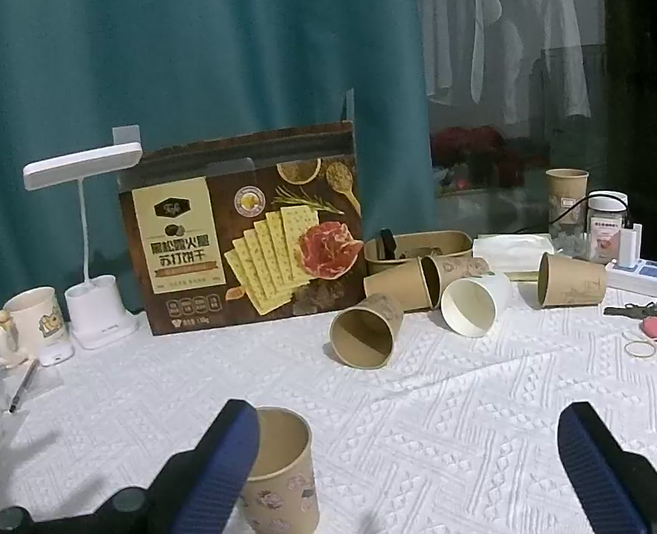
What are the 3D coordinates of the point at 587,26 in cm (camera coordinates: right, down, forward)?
(76.8, -76.5, 112.0)

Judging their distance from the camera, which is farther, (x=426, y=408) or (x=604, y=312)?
(x=604, y=312)

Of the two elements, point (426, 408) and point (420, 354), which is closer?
point (426, 408)

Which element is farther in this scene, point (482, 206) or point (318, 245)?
point (482, 206)

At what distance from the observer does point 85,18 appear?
0.579m

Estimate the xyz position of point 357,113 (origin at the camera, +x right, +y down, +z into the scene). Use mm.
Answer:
(39, -233, 671)

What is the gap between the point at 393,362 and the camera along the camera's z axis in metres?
0.509

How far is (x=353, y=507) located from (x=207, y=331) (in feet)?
1.267

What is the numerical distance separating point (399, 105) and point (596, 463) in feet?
2.073

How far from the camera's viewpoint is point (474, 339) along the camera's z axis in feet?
1.725

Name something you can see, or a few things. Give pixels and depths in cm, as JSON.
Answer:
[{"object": "cup", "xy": [283, 481], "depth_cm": 26.7}]

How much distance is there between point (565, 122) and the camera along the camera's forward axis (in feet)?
4.221

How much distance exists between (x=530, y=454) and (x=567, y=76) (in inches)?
52.15

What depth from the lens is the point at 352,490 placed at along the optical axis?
34.2 cm

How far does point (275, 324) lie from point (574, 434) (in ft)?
1.856

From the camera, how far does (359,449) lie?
38.7 centimetres

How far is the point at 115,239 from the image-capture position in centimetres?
72.5

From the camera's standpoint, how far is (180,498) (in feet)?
0.254
